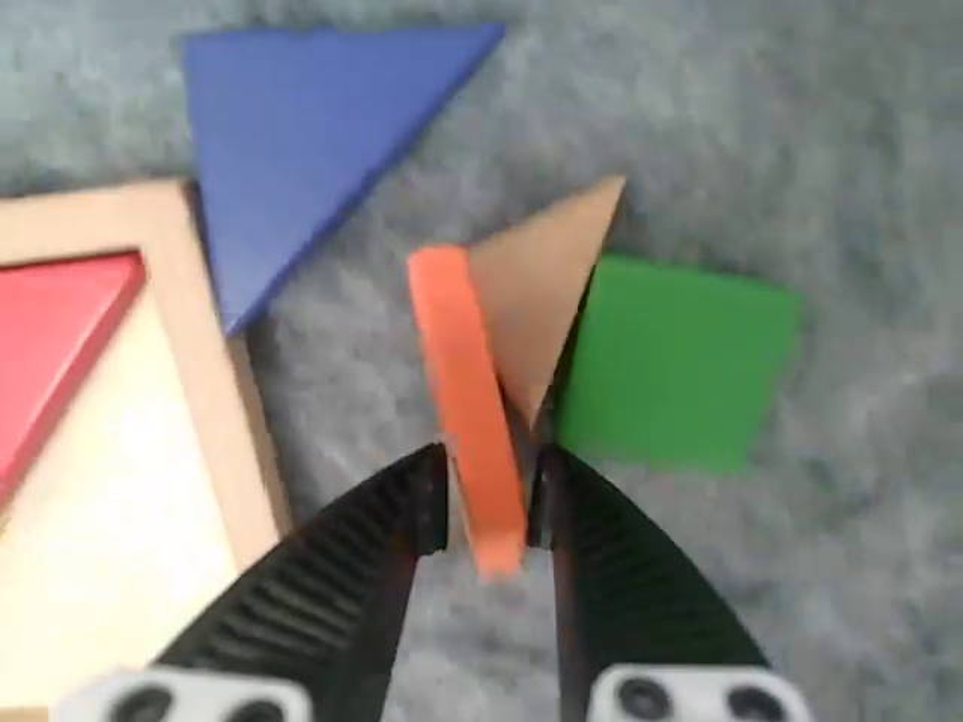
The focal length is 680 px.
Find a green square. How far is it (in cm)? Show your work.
Location: (683, 349)
Edges: (575, 349), (774, 386)
Size in pixels = sqrt((774 - 575)^2 + (386 - 349)^2) = 202 px
True size: about 3.4 cm
Distance from the camera = focal length * true size / size in pixels = 680 * 3.4 / 202 = 11.4 cm
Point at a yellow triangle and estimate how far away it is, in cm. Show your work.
Location: (533, 266)
Edges: (470, 261), (578, 302)
Size in pixels = sqrt((578 - 470)^2 + (302 - 261)^2) = 116 px
True size: about 2.0 cm
Distance from the camera = focal length * true size / size in pixels = 680 * 2.0 / 116 = 11.7 cm
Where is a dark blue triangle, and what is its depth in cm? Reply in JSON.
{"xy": [303, 116], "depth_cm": 10.4}
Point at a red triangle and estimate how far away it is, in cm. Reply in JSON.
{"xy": [62, 309], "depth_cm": 11.4}
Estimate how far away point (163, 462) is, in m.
0.13
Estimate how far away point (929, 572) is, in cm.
13.7
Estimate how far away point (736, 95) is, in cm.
11.1
